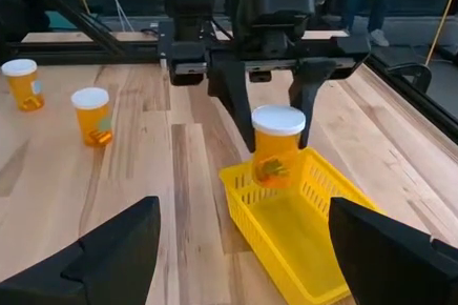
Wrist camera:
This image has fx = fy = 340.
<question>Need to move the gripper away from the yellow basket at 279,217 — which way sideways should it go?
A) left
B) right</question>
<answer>A) left</answer>
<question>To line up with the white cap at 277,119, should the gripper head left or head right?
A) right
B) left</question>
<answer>A) right</answer>
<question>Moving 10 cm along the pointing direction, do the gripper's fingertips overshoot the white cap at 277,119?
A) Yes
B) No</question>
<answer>B) No</answer>
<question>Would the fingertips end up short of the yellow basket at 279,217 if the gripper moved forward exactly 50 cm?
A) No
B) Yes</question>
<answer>A) No</answer>
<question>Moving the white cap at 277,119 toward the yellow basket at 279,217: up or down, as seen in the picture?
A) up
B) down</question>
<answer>B) down</answer>
